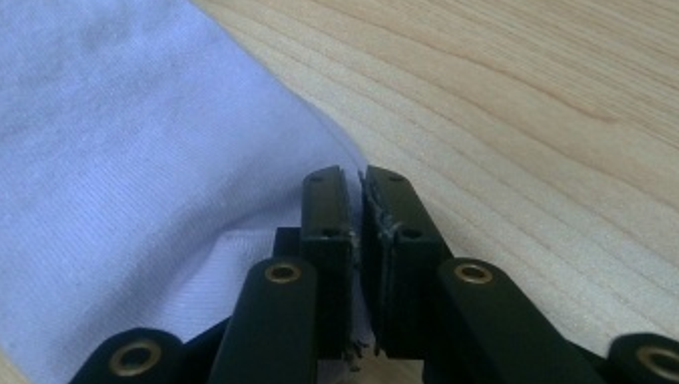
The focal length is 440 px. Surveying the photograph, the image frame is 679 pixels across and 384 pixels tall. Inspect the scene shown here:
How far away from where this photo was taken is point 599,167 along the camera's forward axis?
122mm

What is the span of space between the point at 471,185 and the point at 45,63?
115 mm

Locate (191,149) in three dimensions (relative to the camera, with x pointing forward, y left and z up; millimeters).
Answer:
(97, 34, 10)

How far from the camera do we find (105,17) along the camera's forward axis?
0.380 ft

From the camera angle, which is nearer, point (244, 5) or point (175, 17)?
point (175, 17)

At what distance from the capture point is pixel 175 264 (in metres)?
0.09

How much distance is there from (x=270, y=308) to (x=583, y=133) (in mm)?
105

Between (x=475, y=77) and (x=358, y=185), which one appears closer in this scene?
(x=358, y=185)

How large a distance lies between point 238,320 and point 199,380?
11mm

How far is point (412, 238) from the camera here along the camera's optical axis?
7.8 cm

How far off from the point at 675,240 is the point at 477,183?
0.05 meters

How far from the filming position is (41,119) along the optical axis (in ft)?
0.32

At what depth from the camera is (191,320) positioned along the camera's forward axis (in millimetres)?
87

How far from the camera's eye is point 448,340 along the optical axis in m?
0.07

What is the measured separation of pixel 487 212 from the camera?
0.12 m

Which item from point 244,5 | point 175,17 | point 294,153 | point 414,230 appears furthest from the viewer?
point 244,5

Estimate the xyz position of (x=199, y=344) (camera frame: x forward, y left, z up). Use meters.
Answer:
(0.062, 0.020, -0.022)

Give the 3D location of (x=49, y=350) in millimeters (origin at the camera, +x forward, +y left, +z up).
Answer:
(83, 58, -32)

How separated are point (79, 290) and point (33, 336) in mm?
13

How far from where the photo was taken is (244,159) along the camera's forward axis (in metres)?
0.10

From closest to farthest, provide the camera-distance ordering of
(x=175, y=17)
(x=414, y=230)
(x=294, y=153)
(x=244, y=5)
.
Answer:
1. (x=414, y=230)
2. (x=294, y=153)
3. (x=175, y=17)
4. (x=244, y=5)

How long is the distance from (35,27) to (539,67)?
0.14 meters

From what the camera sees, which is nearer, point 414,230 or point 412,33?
point 414,230
